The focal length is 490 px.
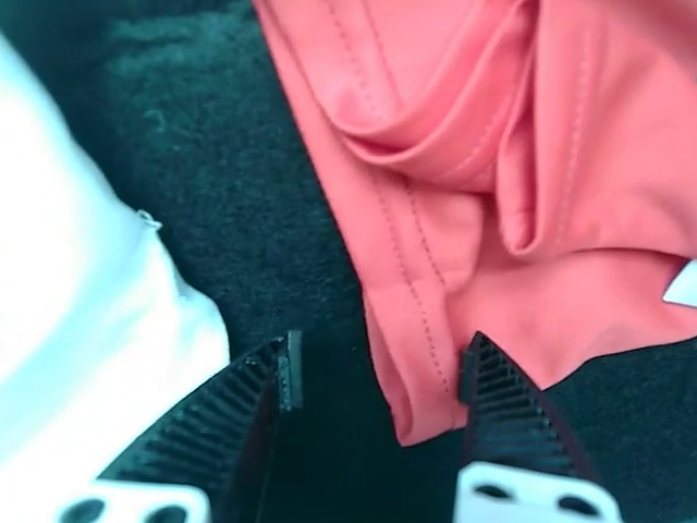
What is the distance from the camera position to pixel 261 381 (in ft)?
0.350

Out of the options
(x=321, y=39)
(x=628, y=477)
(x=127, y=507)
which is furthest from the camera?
(x=628, y=477)

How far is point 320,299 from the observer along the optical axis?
5.62 inches

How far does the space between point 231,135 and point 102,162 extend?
3.3cm

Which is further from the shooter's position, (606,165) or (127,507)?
(606,165)

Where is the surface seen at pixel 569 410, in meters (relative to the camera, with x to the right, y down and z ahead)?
(0.077, 0.051, 0.163)

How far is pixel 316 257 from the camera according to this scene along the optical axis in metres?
0.137

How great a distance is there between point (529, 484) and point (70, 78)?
126 mm

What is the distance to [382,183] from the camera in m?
0.118

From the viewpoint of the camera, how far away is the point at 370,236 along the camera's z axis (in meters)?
0.120

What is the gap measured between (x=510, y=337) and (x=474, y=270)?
23mm

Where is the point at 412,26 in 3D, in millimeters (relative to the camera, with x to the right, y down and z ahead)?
(17, -49, 108)

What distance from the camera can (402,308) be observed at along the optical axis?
12.4 cm

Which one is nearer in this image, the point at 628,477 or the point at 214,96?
the point at 214,96

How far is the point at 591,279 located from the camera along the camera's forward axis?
132 millimetres

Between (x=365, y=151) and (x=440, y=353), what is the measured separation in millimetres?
55

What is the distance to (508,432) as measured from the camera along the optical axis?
88 millimetres

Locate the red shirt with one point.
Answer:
[457, 163]
